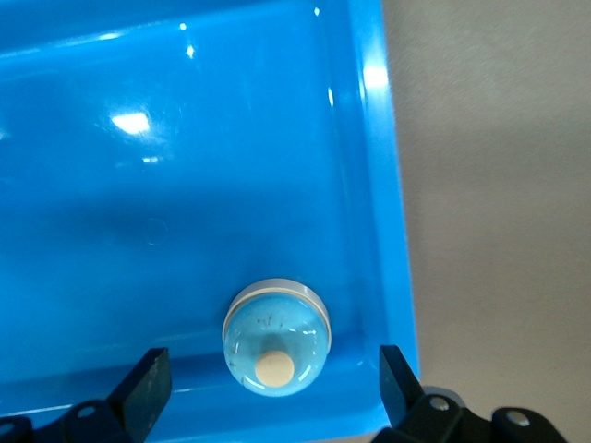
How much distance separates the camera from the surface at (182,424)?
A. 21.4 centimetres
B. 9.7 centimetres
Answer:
A. 21.4 centimetres
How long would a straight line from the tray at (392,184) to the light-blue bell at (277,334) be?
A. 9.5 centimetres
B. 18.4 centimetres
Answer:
A. 9.5 centimetres
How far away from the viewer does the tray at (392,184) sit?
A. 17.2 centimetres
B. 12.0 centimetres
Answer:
A. 17.2 centimetres
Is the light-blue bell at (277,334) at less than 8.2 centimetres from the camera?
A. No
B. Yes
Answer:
A. No
